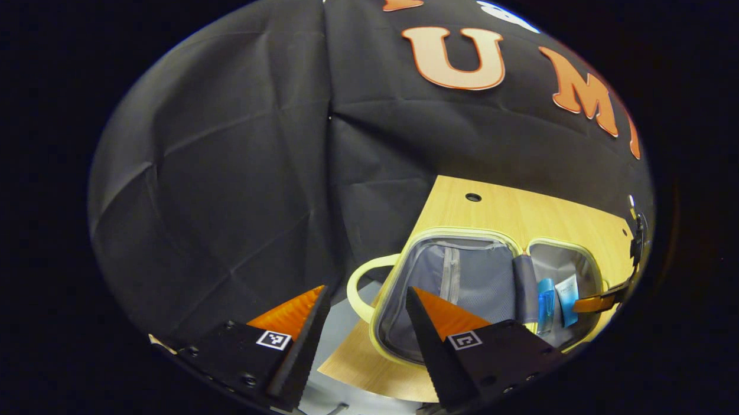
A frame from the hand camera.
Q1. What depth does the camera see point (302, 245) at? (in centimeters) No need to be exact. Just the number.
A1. 70

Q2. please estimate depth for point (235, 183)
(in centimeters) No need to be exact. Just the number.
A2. 41

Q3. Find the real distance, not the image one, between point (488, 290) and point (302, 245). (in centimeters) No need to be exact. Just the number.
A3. 65

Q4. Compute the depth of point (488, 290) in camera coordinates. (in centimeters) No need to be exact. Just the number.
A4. 25

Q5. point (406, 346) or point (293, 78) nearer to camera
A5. point (406, 346)

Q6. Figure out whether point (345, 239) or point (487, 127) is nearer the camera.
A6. point (487, 127)

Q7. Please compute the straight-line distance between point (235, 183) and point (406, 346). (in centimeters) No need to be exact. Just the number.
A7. 54

